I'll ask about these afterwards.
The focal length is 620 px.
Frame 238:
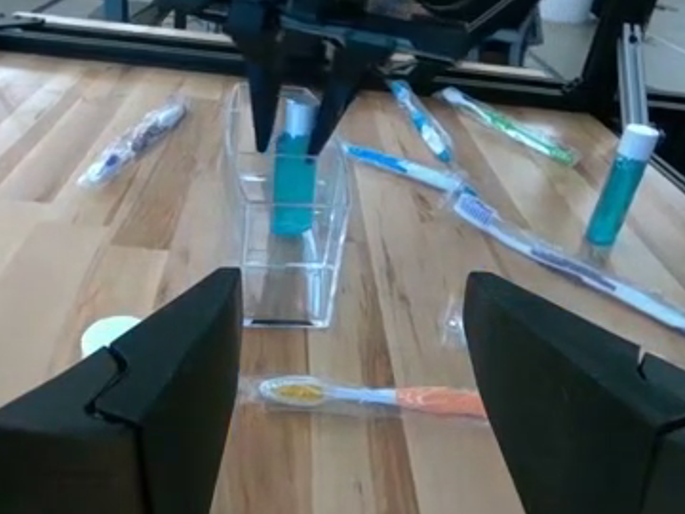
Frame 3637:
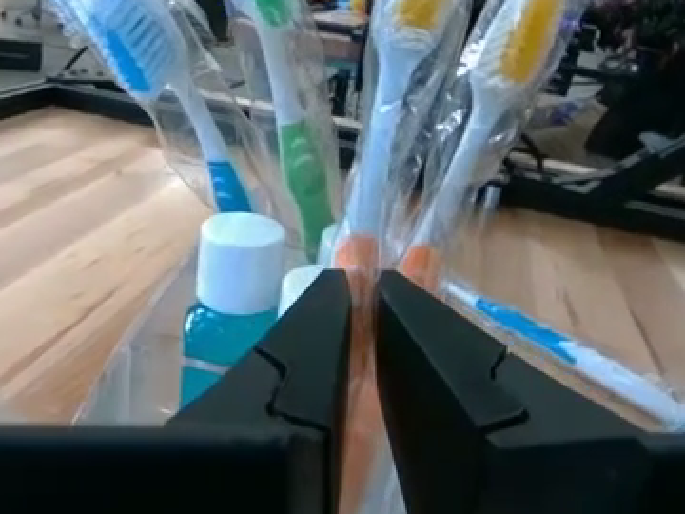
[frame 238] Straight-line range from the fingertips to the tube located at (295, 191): 296 millimeters.
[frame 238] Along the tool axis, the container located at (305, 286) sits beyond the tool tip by 244 millimeters.
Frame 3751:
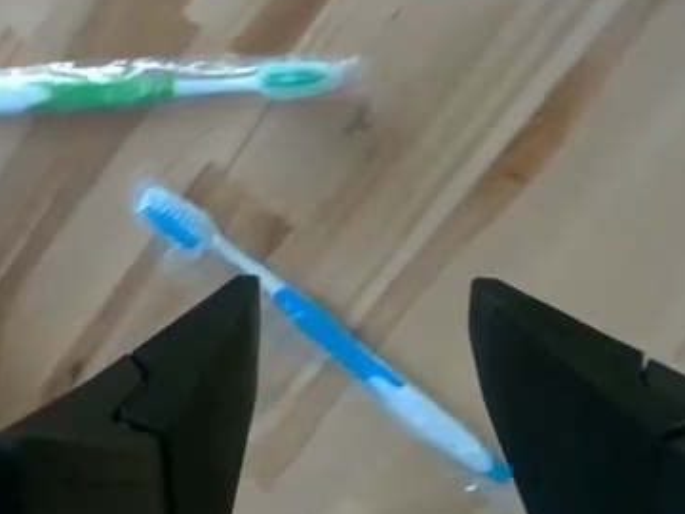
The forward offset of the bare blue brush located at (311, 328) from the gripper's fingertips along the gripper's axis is 117 millimeters.
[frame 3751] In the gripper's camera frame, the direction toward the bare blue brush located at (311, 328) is down.
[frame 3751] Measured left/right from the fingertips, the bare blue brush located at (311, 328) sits 8 millimeters to the left.
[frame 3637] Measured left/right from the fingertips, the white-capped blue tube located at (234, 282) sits 27 millimeters to the left.
